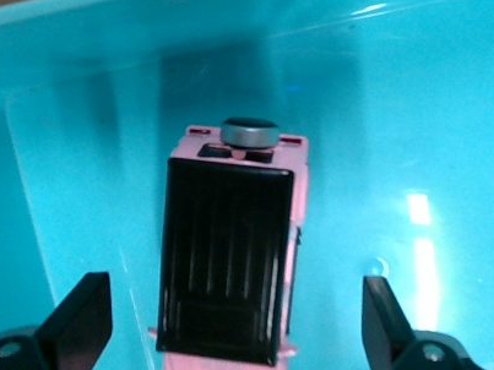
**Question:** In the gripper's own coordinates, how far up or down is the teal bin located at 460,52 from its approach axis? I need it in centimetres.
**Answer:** Up by 8.3cm

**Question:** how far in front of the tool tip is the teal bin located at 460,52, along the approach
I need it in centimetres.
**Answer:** Approximately 4.0cm

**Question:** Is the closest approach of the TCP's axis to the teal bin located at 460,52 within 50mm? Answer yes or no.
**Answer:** No

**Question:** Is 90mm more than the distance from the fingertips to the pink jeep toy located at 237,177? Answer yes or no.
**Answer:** Yes

